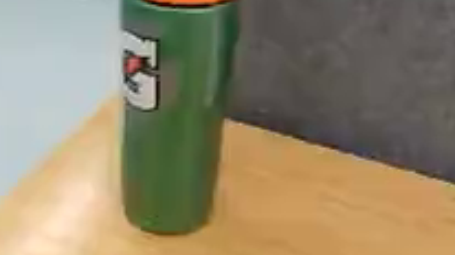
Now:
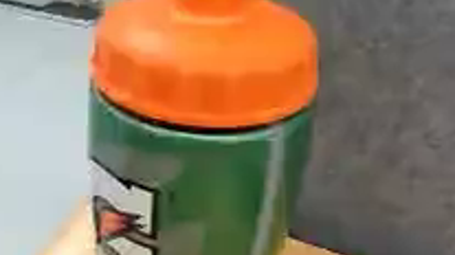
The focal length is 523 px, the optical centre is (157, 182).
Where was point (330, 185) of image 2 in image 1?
[281, 87]
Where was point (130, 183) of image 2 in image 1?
[144, 38]
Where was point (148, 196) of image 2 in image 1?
[153, 44]
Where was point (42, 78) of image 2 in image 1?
[47, 38]
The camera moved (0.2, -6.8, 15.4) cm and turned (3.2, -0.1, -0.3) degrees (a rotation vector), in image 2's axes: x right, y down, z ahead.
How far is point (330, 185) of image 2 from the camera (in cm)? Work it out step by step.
Same point in image 1: (281, 87)
Lens distortion: small
Corrected for the turn = (281, 87) rotated by (-3.2, 0.1, 0.3) degrees = (281, 118)
Shift in y = 118 − 185 = -67 px
Pixels from centre = 118 − 182 = -64 px
Depth = (focal length × move down − pixels from centre × move ahead) ÷ shift = (523 × (-6.8) − (-64) × 15.4) ÷ (-67) = (-3556.4 − (-985.6)) ÷ (-67) = -2570.8 ÷ (-67) = 38.4 cm
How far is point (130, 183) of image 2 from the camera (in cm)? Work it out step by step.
Same point in image 1: (144, 38)
Lens distortion: small
Corrected for the turn = (144, 38) rotated by (-3.2, 0.1, 0.3) degrees = (146, 69)
Shift in y = 69 − 183 = -114 px
Pixels from centre = 69 − 182 = -113 px
Depth = (focal length × move down − pixels from centre × move ahead) ÷ shift = (523 × (-6.8) − (-113) × 15.4) ÷ (-114) = (-3556.4 − (-1740.2)) ÷ (-114) = -1816.2 ÷ (-114) = 15.9 cm
